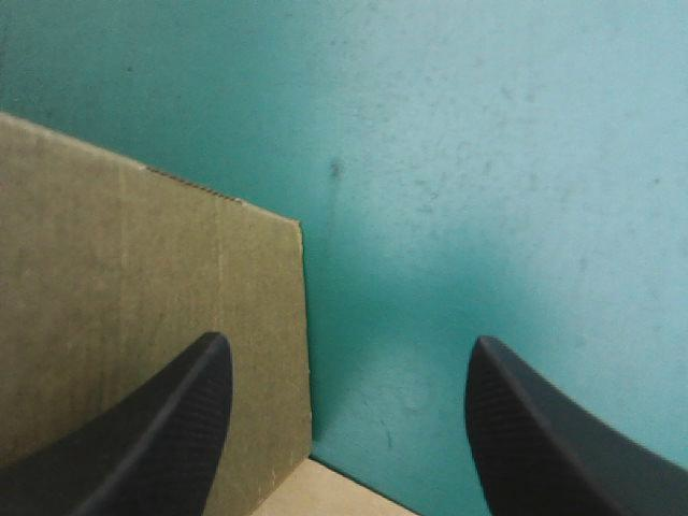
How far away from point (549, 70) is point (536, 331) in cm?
11.0

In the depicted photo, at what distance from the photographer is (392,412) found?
23.5 cm

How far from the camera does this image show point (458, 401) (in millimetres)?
229

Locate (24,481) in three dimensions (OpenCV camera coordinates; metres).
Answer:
(-0.039, 0.030, 0.065)

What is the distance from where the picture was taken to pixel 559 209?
0.223 metres

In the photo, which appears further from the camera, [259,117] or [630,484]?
[259,117]

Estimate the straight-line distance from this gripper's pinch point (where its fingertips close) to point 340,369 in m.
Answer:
0.123

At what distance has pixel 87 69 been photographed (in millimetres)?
278

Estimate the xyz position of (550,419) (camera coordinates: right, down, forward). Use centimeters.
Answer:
(3.3, 3.0, 8.5)

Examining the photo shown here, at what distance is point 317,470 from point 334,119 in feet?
0.525

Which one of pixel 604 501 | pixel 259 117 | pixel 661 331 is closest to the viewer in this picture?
pixel 604 501

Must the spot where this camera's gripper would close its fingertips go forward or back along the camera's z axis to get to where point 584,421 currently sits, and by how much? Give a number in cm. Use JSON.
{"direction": "back", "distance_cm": 3.8}

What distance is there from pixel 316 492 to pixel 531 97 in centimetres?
19.8

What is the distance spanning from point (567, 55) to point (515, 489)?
18.9 centimetres

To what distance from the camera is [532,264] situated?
0.737 ft

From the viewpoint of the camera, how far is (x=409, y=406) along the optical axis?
23.4 cm

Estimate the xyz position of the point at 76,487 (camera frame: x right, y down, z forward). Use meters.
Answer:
(-0.031, 0.030, 0.063)

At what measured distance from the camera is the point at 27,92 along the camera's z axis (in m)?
0.286

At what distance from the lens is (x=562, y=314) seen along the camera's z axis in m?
0.221

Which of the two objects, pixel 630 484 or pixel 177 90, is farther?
pixel 177 90

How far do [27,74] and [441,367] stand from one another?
0.261 m

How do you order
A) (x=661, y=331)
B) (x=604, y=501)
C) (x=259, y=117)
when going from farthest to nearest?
(x=259, y=117) → (x=661, y=331) → (x=604, y=501)

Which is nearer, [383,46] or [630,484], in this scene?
[630,484]

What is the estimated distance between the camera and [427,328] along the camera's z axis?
0.766 feet

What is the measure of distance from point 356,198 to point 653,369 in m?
0.140

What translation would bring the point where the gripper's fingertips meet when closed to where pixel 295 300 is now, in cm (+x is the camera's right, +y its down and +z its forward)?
(-2.2, -0.3, 11.0)

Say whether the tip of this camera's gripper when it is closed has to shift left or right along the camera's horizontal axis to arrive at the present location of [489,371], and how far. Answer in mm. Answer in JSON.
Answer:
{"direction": "right", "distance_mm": 27}
